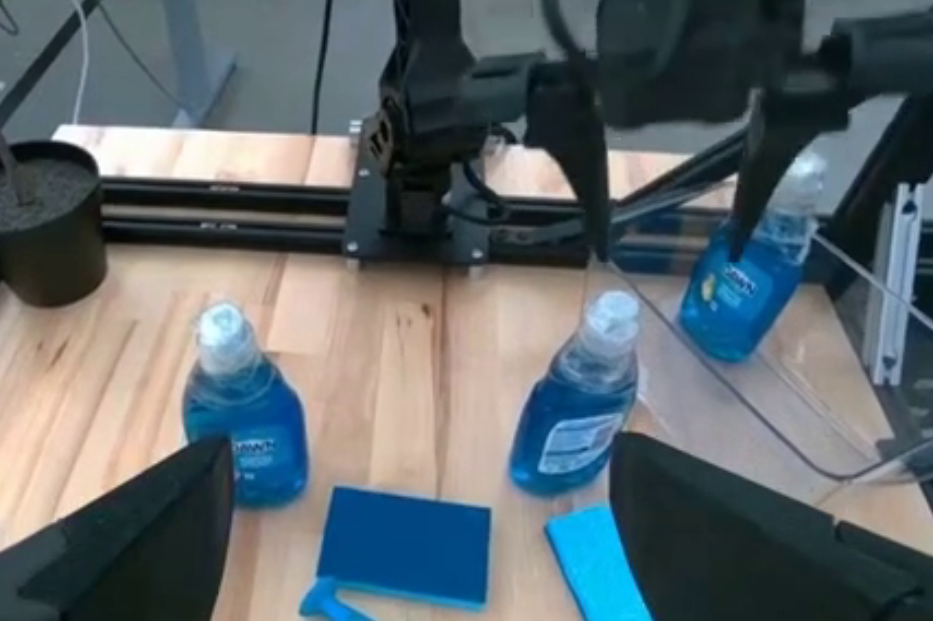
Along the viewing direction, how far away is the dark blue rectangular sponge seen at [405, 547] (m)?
It's 0.445 m away.
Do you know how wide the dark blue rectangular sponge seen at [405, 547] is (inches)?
About 2.4 in across.
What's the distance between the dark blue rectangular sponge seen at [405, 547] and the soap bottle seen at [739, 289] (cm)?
About 30.5 cm, straight-line.
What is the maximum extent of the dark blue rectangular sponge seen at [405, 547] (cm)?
Around 10.4 cm, longest side.
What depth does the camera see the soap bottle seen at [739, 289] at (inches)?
Depth: 20.1 in.
